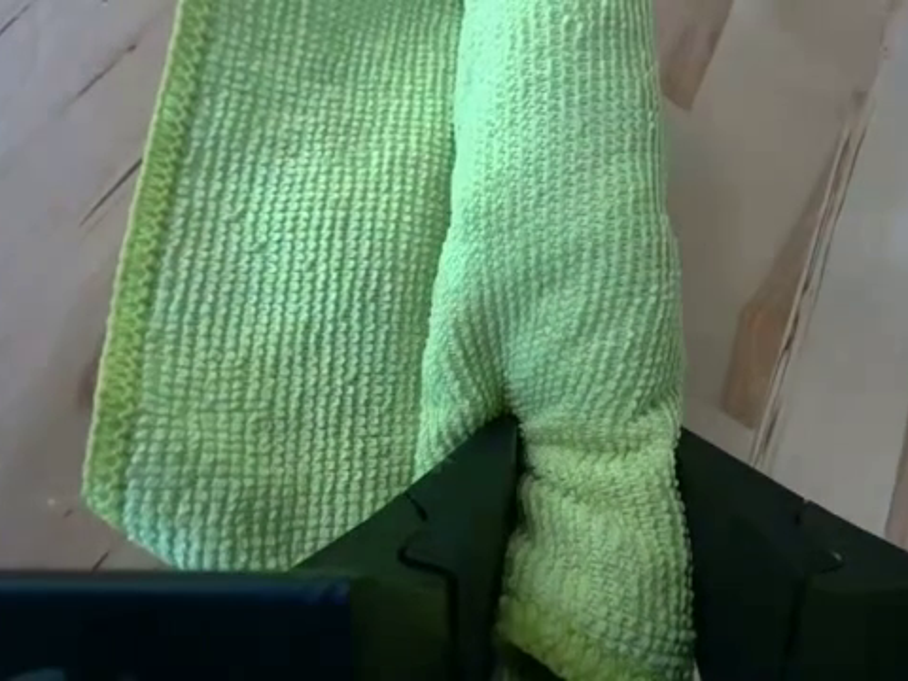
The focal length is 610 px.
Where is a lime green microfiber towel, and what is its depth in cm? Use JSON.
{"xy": [400, 263], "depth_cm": 10.0}
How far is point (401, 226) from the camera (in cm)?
10.1
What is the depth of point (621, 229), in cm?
9.6
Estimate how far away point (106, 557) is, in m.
0.08
